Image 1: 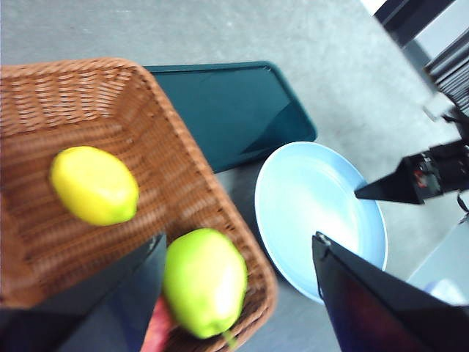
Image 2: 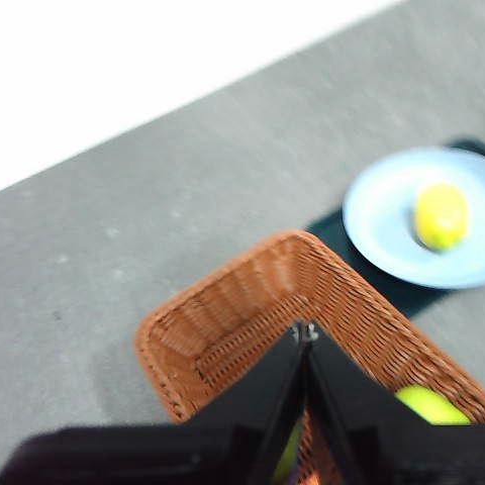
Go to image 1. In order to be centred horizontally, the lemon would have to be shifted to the right.
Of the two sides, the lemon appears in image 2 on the right.
